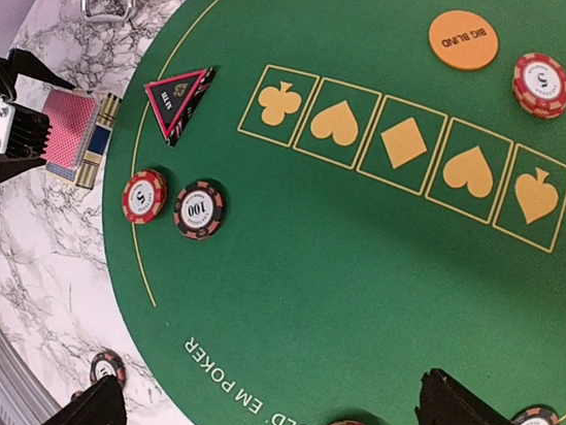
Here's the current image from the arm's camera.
Of the spot at (268, 165) and the spot at (419, 324), nearest the camera position is the spot at (419, 324).
Of the spot at (22, 327) and the spot at (169, 389), nearest the camera position is the spot at (169, 389).
Of the spot at (163, 281) and the spot at (82, 247), nearest the camera position is the spot at (163, 281).
